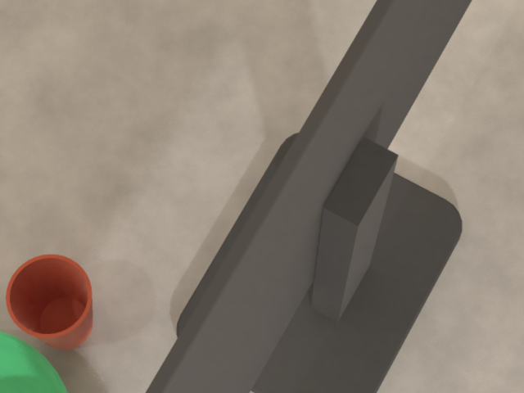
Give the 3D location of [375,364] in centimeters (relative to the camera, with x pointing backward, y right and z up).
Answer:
(-113.8, 9.2, -13.6)

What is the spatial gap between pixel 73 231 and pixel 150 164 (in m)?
0.087

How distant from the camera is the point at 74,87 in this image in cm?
122.5

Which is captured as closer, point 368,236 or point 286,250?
point 286,250

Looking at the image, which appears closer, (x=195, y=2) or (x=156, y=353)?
(x=156, y=353)

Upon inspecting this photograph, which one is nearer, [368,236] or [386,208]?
[368,236]

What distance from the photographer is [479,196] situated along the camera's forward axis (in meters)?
1.193

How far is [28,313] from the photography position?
1122 mm

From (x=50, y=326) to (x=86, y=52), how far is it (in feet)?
0.808

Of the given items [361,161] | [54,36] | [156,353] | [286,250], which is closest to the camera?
[286,250]

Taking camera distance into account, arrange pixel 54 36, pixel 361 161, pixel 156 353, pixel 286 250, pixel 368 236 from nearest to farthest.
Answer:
pixel 286 250 < pixel 361 161 < pixel 368 236 < pixel 156 353 < pixel 54 36

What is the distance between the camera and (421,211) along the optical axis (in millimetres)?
1178

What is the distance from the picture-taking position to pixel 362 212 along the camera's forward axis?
2.937 feet

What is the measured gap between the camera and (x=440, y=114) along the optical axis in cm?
121.6

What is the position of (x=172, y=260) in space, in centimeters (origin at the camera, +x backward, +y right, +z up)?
(-117.6, -7.5, -5.4)

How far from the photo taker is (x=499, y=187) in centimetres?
119.5

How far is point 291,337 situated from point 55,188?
0.238m

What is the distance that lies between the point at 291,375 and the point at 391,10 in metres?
0.454

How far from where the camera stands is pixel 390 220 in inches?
46.29

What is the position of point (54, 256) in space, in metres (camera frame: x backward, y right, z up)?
(-1.084, -0.159, -0.046)

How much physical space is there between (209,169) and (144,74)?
10.5 centimetres

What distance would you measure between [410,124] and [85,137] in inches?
11.00

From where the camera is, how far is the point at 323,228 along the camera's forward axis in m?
0.937
